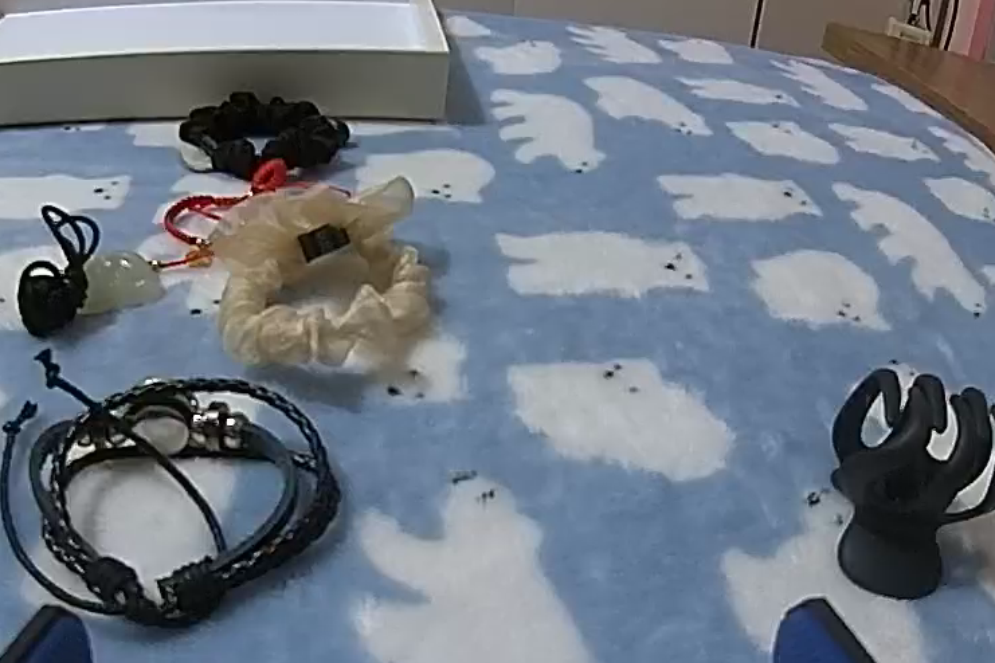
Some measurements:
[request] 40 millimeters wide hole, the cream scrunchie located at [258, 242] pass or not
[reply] no
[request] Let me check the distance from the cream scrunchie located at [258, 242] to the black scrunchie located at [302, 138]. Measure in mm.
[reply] roughly 97 millimeters
